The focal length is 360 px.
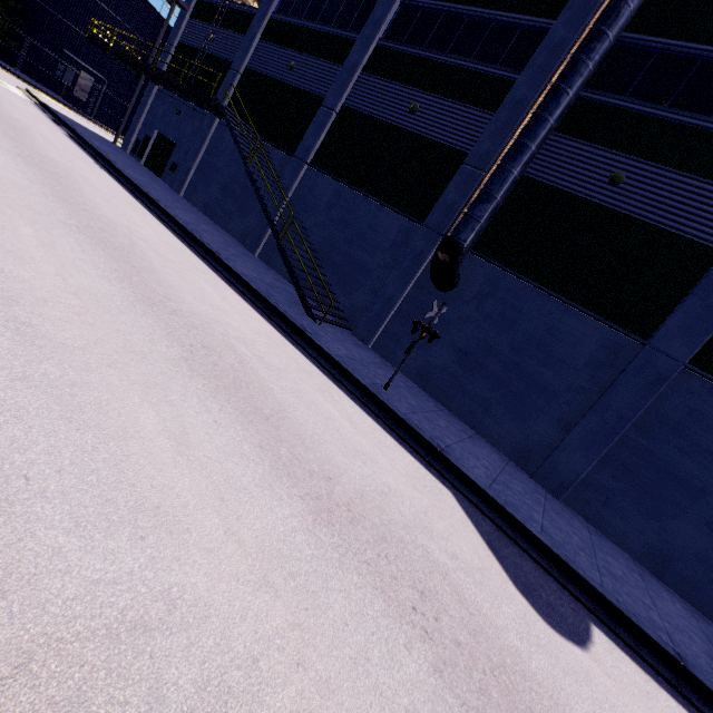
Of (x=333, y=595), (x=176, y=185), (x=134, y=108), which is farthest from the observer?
(x=134, y=108)

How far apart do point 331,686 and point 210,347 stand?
17.1 feet

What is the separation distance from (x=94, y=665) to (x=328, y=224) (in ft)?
51.6

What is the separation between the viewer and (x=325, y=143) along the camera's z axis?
16312mm

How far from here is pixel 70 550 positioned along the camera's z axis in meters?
2.43

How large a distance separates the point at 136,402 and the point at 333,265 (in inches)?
483

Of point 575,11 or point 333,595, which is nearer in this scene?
point 333,595

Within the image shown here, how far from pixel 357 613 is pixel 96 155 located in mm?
22494

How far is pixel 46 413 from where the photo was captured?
128 inches

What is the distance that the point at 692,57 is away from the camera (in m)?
10.1

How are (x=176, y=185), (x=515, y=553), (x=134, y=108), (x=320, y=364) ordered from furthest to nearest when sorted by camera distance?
1. (x=134, y=108)
2. (x=176, y=185)
3. (x=320, y=364)
4. (x=515, y=553)

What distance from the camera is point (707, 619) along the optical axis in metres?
8.75

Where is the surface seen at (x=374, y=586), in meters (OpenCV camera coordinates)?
(0.19, 2.42, 3.75)

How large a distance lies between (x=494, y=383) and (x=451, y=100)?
10.8 meters

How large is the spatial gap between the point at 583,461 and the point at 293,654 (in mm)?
10257

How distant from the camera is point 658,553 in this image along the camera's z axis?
9359 mm

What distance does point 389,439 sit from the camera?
7605 mm

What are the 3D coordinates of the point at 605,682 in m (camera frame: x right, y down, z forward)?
(3.24, 4.23, 4.63)

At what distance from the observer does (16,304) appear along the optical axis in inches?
170

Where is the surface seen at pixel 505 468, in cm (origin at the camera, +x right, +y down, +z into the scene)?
(419, 316, 1005)

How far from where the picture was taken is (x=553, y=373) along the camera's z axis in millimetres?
10961

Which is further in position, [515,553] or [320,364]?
[320,364]

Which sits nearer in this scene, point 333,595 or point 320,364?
point 333,595
